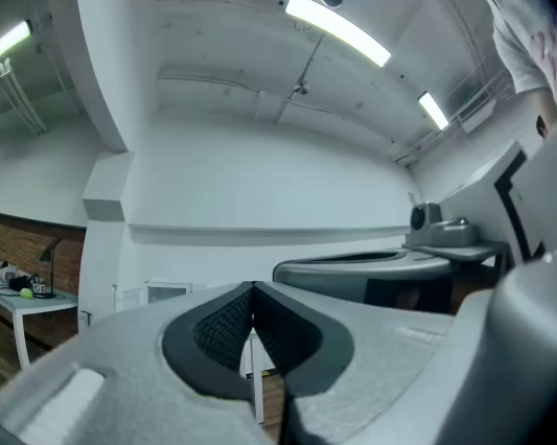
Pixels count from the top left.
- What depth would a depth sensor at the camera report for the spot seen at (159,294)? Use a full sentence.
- In this image, the depth of the spot seen at (159,294) is roughly 1.02m.
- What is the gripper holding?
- nothing
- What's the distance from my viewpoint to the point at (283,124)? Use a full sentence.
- From the look of it, the point at (283,124) is 2.16m from the camera.
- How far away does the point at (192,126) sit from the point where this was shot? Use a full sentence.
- The point at (192,126) sits 1.53m from the camera.
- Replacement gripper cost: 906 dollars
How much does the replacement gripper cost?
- 906 dollars
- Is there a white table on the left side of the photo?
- yes
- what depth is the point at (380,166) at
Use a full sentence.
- Looking through the camera, the point at (380,166) is about 2.99m away.
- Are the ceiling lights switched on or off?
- on
